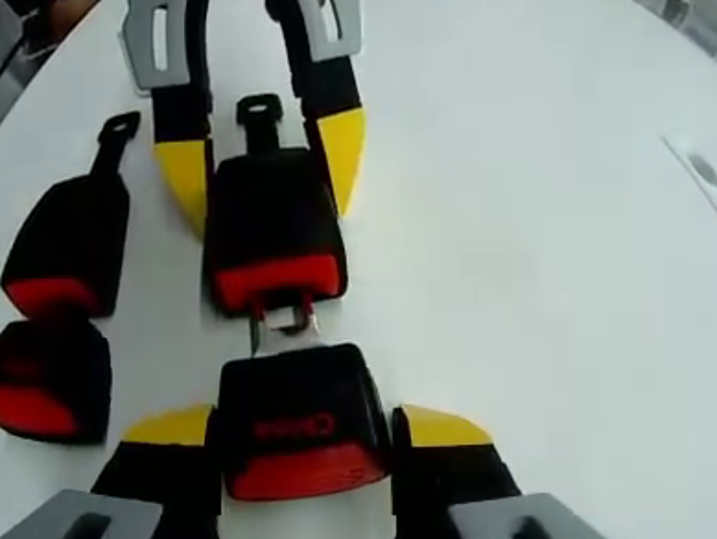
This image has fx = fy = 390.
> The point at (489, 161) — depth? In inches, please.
~8.0in.
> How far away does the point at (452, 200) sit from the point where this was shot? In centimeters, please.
~18.5cm.
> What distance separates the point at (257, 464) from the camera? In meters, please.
~0.095m.
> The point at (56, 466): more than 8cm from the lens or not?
Yes.
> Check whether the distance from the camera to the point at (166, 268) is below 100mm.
No.
